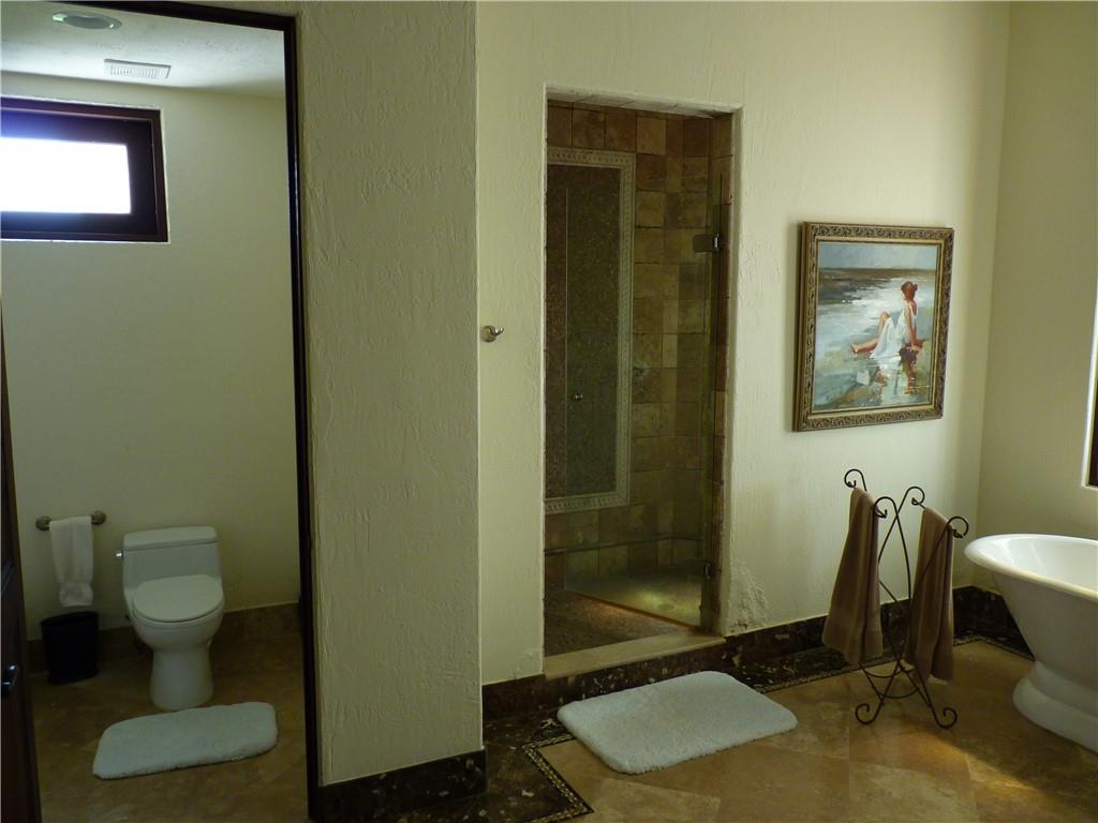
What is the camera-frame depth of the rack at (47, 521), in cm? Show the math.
Edge pixels: (34, 525), (107, 517)
Real span across the view ≈ 32.0 cm
Span in pixels = √((107 − 34)² + (525 − 517)²) = 73 px
Focal length ≈ 860 px
Depth = focal length × real span / span in pixels = 860 × 32.0 / 73 = 377.0 cm
